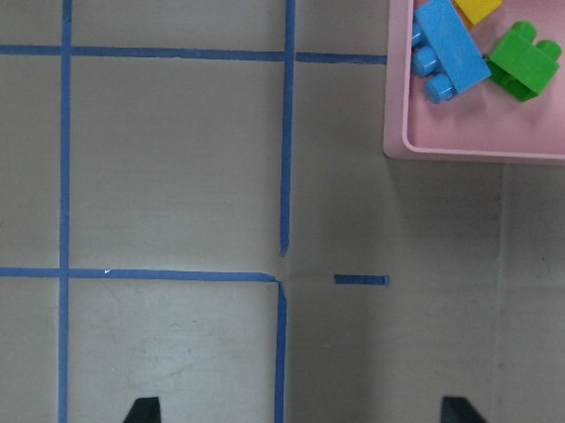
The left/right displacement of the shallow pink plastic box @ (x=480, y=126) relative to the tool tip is 0.214 metres to the right.
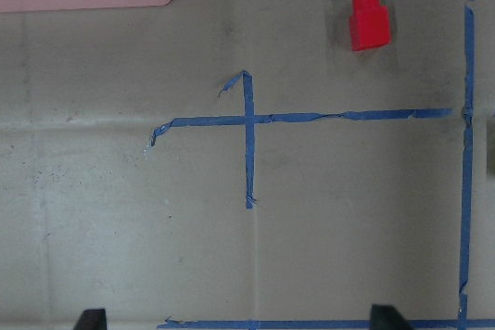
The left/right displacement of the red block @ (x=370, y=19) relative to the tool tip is 0.156 metres to the right.
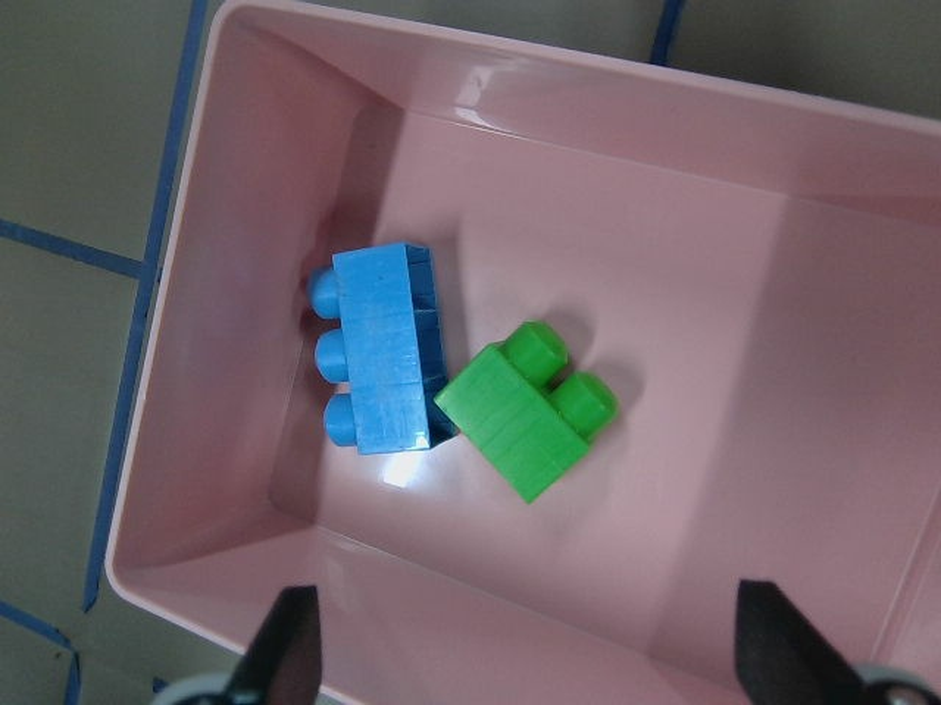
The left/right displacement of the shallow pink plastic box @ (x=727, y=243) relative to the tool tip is 0.098 metres to the right.
